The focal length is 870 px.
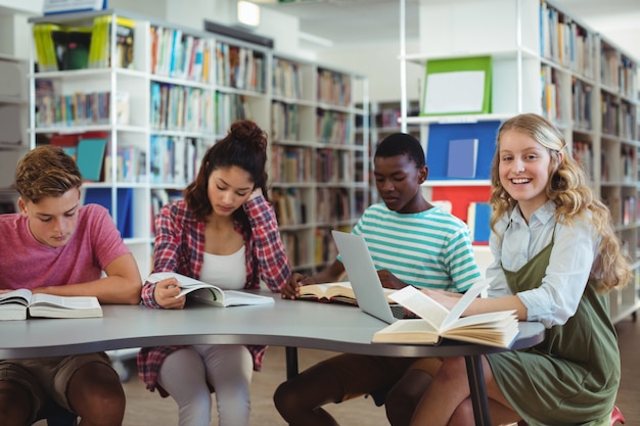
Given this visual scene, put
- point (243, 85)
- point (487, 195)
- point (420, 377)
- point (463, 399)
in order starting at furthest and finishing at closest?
1. point (243, 85)
2. point (487, 195)
3. point (420, 377)
4. point (463, 399)

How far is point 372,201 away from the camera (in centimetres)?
1053

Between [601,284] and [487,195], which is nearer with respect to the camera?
[601,284]

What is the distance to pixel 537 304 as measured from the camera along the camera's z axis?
2.04 meters

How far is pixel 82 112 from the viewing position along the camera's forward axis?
485 cm

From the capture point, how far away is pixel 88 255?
251cm

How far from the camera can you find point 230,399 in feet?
7.50

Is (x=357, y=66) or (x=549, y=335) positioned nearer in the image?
(x=549, y=335)

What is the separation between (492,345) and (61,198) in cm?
124

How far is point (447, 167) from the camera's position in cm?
440

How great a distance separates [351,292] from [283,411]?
377 mm

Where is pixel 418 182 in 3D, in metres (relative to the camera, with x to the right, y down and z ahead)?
(0.31, -0.10, 2.74)

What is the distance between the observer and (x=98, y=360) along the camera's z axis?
2254mm

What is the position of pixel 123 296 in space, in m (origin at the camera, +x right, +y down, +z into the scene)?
(-0.55, 0.23, 2.43)

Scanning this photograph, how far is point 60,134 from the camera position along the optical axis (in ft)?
16.3

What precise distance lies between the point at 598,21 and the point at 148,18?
22.5 ft

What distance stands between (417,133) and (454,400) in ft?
27.2

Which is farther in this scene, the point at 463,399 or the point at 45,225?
the point at 45,225

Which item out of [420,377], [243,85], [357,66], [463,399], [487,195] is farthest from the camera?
[357,66]

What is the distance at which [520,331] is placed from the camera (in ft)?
6.26

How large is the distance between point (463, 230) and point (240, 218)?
0.69 metres

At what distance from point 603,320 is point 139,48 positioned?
3.41 m

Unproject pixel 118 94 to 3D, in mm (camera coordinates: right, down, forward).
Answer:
(-1102, -647, 4746)
